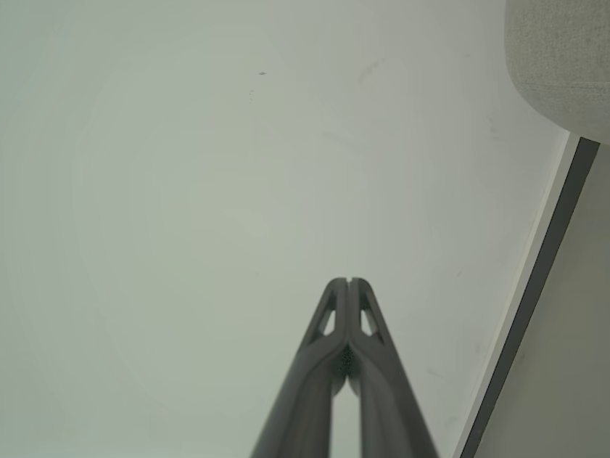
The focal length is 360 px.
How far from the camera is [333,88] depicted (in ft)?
1.94

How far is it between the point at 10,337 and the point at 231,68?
0.75 meters

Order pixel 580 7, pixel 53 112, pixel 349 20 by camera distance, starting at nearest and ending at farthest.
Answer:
pixel 580 7 → pixel 349 20 → pixel 53 112

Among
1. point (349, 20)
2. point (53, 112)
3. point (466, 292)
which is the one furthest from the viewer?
point (466, 292)

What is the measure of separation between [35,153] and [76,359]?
0.46 metres

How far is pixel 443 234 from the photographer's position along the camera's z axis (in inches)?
26.58

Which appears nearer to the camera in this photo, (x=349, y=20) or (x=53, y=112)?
(x=349, y=20)

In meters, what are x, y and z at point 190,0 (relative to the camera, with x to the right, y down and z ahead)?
(-0.160, -0.324, 0.557)

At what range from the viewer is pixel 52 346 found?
82.3cm

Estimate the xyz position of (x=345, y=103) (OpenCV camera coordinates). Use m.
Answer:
(0.067, -0.203, 0.597)

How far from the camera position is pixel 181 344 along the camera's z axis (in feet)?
2.65

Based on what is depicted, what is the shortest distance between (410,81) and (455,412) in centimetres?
81.8

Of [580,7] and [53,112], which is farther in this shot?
[53,112]

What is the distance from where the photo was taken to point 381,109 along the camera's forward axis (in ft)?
1.96

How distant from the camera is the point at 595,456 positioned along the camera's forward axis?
0.51m

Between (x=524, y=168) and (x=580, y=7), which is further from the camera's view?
(x=524, y=168)

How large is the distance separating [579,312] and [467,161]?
359 mm

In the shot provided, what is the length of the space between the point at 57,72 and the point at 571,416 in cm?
106.0

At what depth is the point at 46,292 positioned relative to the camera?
768 mm

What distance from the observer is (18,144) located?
652 mm

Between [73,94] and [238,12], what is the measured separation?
11.40 inches

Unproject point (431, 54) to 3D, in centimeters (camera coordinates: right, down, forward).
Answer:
(19.7, -27.4, 56.1)

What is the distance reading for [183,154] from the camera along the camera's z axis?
0.65 metres
